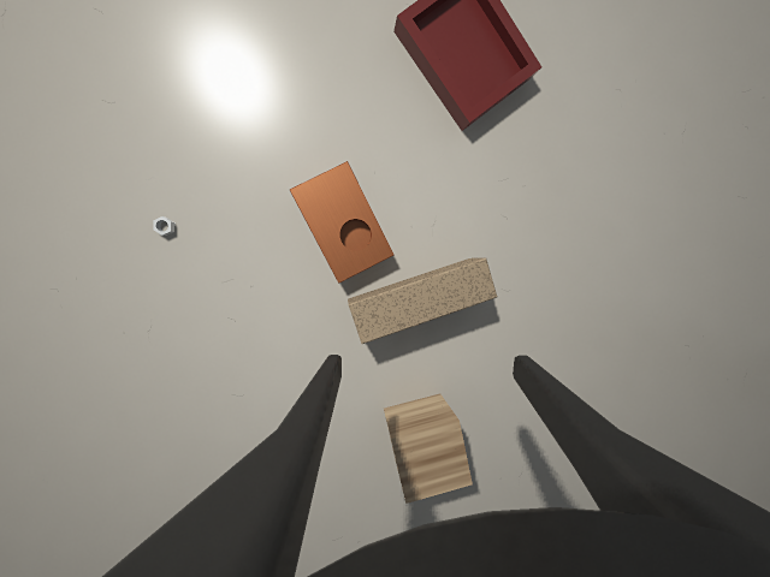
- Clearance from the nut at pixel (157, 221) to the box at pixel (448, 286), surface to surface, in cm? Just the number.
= 11
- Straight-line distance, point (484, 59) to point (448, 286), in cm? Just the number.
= 14
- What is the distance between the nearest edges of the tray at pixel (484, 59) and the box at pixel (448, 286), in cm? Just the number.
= 8
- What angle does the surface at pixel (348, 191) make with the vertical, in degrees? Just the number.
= 90
